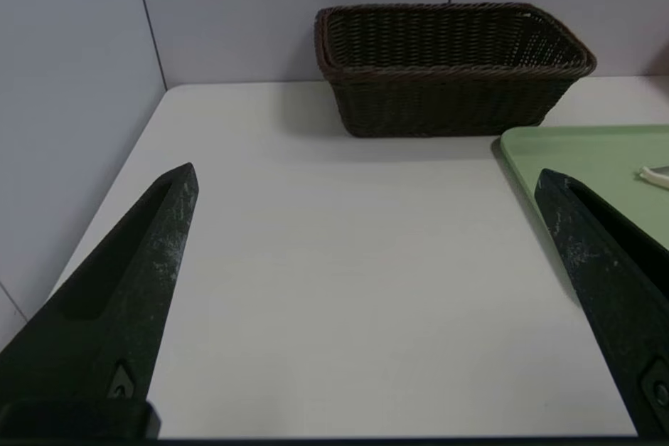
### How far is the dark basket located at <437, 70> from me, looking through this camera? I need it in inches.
17.9 inches.

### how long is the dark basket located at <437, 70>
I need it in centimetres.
27.4 centimetres.

